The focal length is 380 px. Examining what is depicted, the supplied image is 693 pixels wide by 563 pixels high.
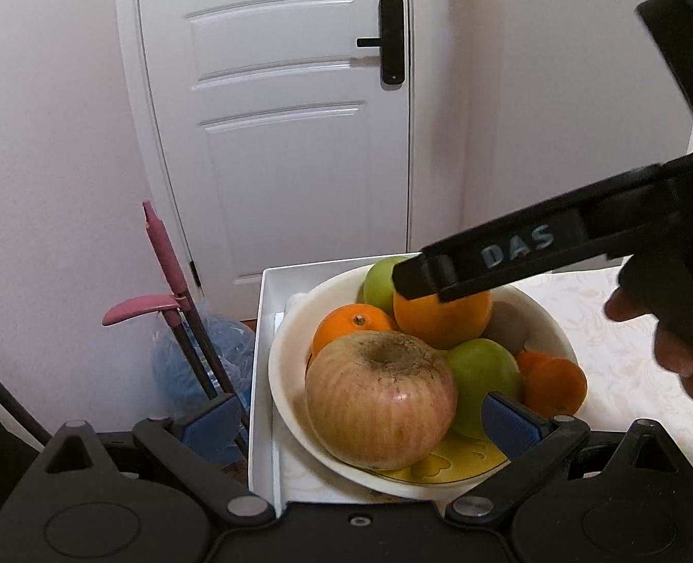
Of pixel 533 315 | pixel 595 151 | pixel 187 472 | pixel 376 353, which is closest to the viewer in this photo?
pixel 187 472

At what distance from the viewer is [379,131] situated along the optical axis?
3.570 feet

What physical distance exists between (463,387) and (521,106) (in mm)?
839

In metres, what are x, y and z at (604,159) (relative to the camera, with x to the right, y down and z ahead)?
(0.452, -0.226, 0.543)

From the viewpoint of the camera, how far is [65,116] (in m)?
0.597

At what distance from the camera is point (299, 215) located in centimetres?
121.7

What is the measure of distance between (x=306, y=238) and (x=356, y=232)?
0.167 meters

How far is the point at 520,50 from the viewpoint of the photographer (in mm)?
716

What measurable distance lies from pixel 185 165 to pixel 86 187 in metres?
0.393

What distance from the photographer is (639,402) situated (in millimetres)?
216

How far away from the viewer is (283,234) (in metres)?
1.252

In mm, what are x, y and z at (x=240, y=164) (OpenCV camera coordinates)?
(-321, -357, 1091)

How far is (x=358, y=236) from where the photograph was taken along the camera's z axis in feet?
4.228

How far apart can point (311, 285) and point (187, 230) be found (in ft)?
3.356

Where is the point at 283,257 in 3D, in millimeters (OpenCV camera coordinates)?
(-217, -83, 1304)

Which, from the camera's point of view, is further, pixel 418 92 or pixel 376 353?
pixel 418 92

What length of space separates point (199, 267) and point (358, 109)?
2.435ft

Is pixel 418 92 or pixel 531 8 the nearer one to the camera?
pixel 531 8

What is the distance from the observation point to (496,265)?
0.383 ft

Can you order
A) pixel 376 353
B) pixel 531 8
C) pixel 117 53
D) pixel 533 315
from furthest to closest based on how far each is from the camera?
pixel 117 53
pixel 531 8
pixel 533 315
pixel 376 353

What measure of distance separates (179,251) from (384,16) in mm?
974

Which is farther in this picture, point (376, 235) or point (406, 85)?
point (376, 235)

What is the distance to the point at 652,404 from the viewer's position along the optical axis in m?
0.211
